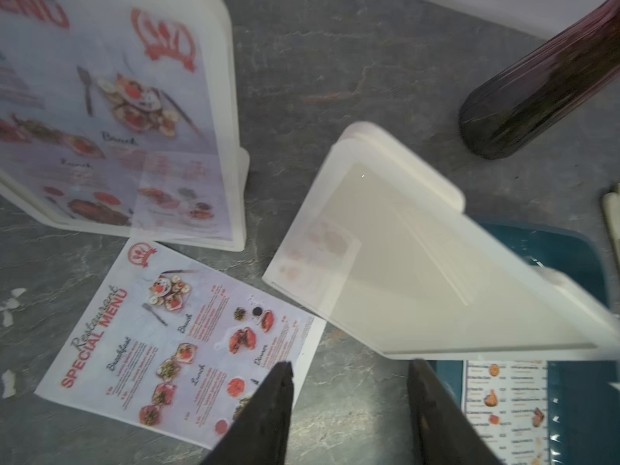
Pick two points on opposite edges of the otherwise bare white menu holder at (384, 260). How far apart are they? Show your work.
Actual span ~ 17.2 cm
Edge pixels: (307, 195), (569, 359)
Span in the image = sqrt((569 - 307)**2 + (359 - 195)**2) = 309 px
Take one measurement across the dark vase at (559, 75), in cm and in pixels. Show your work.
Actual span ~ 7.4 cm
Edge pixels: (540, 46), (578, 105)
Span in the image = sqrt((578 - 540)**2 + (105 - 46)**2) = 70 px
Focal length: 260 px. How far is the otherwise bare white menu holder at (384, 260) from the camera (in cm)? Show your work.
Distance = focal length * actual span / span in the image = 260 * 17.2 / 309 = 14.5 cm
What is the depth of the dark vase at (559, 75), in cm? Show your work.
Distance = focal length * actual span / span in the image = 260 * 7.4 / 70 = 27.5 cm
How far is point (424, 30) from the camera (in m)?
0.403
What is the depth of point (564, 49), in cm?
27.1
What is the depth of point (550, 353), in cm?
15.3
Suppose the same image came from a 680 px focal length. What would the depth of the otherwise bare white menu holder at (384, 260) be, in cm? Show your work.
Distance = focal length * actual span / span in the image = 680 * 17.2 / 309 = 37.9 cm
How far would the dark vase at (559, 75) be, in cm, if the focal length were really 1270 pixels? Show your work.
Distance = focal length * actual span / span in the image = 1270 * 7.4 / 70 = 134.3 cm
